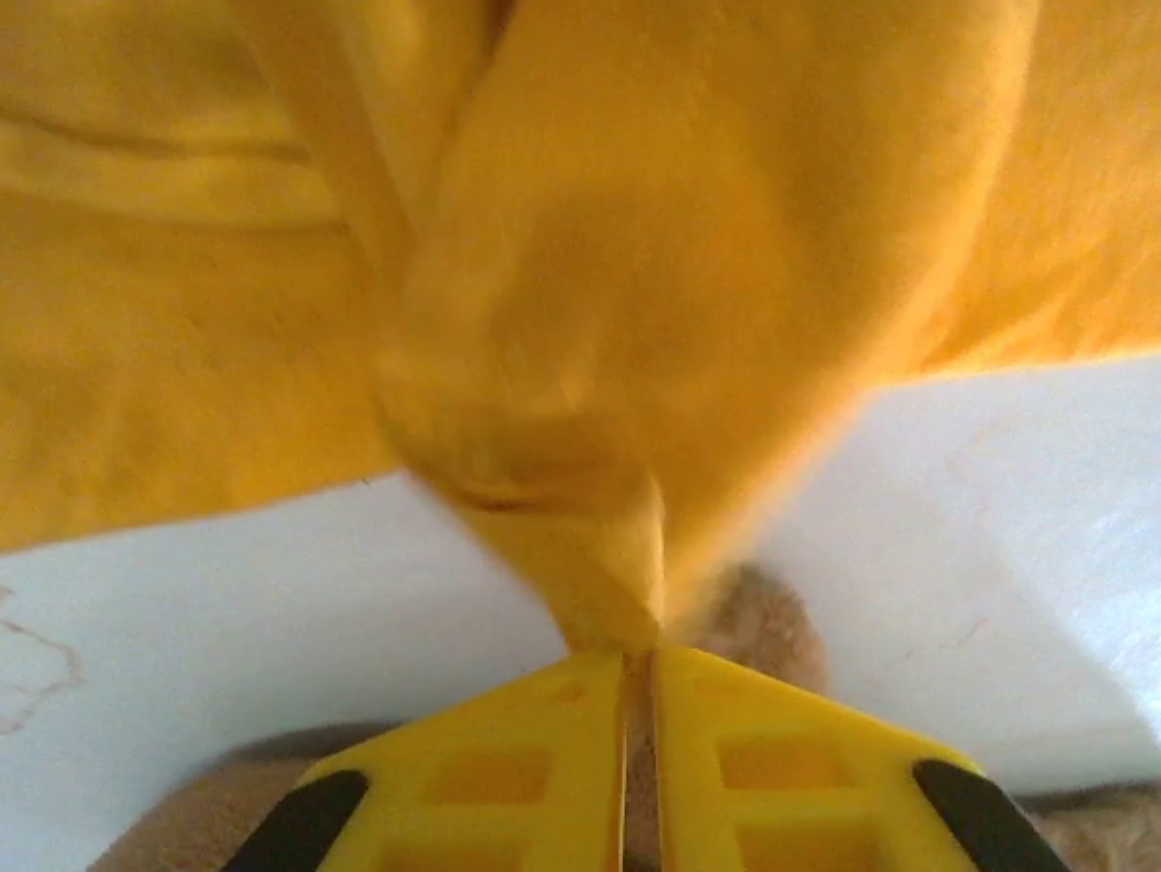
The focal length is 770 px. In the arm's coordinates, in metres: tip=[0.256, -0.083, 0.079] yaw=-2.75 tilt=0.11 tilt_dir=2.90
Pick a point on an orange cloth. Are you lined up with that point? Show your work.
Orange cloth: pixel (701, 191)
Spot straight below the gripper: (635, 644)
Offset right in the picture ≈ 0.010 m
Offset up in the picture ≈ 0.053 m
Picture right, in the arm's axes = (cos(yaw), sin(yaw)) = (cos(-2.75), sin(-2.75)) = (-0.924, -0.382)
Picture up, in the arm's axes = (-sin(yaw), cos(yaw)) = (0.382, -0.924)
Move = offset right * picture right + offset up * picture up = 0.010 * (-0.924, -0.382) + 0.053 * (0.382, -0.924) = (0.011, -0.053) m
Target = tip + move = (0.256, -0.083) + (0.011, -0.053) = (0.267, -0.136) m
Length of the move = sqrt(0.011^2 + (-0.053)^2) = 0.054 m
Lined up (within 0.02 m)? 0.054 >= 0.02, so no
